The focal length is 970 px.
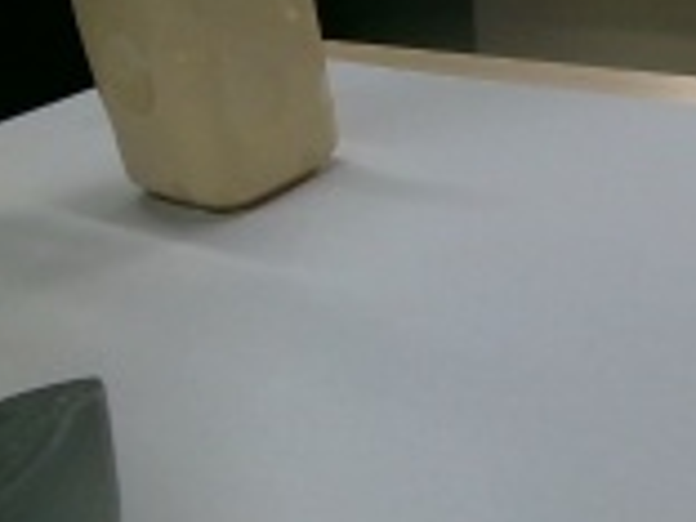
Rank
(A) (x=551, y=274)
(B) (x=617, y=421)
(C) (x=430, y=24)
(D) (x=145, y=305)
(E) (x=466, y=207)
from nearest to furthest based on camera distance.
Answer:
(B) (x=617, y=421) → (A) (x=551, y=274) → (D) (x=145, y=305) → (E) (x=466, y=207) → (C) (x=430, y=24)

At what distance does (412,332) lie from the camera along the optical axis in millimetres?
321

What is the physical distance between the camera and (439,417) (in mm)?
277

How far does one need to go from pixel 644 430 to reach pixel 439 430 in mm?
57

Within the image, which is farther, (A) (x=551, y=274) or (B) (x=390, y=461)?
(A) (x=551, y=274)

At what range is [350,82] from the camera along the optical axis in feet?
1.945

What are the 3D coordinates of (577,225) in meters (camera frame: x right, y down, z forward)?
(0.089, -0.014, 0.370)

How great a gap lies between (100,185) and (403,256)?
198mm

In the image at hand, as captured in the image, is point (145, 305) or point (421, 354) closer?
point (421, 354)

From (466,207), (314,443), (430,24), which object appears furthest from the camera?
(430,24)

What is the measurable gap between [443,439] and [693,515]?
0.074m

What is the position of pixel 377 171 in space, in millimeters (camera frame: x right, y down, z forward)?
(15, -41, 458)

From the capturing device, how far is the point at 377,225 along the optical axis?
1.324ft

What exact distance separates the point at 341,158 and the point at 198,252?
0.337ft

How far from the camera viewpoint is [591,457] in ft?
0.809

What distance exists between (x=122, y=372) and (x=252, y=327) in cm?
4.5

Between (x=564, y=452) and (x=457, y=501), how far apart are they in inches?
1.27

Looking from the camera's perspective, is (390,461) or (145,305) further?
(145,305)

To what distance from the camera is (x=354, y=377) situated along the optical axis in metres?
0.304

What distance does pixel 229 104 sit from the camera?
42.2 centimetres

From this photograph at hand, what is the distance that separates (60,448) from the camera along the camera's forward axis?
8.1 cm

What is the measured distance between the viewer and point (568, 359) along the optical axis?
29.0 cm

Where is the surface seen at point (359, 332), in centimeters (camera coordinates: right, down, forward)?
(0.5, 2.4, 32.8)
